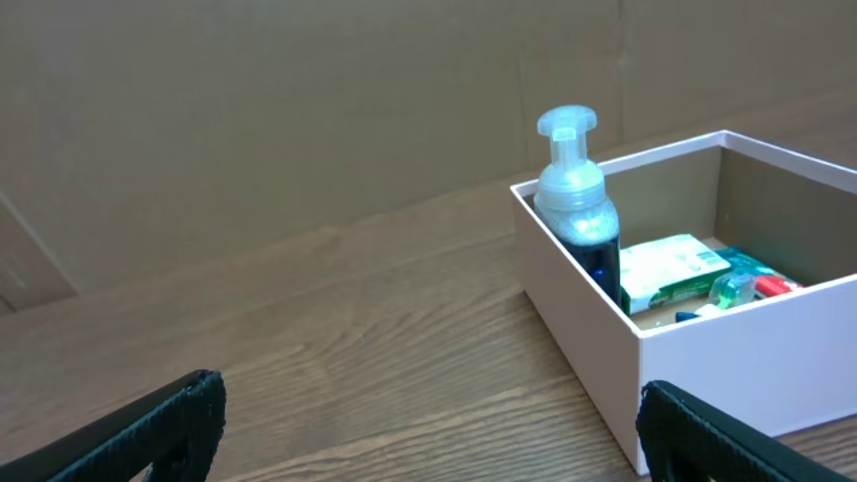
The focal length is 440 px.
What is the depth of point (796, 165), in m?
0.296
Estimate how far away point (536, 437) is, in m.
0.269
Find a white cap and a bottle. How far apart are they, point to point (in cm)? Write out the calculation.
White cap: pixel (572, 176), depth ≈ 27.6 cm
Bottle: pixel (576, 209), depth ≈ 27.7 cm
Difference in the image plane ≈ 2.1 cm
Depth difference = 27.7 - 27.6 = 0.1 cm
Straight-line distance = sqrt(difference in the image plane^2 + depth difference^2) = sqrt(2.1^2 + 0.1^2) = 2.1 cm
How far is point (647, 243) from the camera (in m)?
0.362
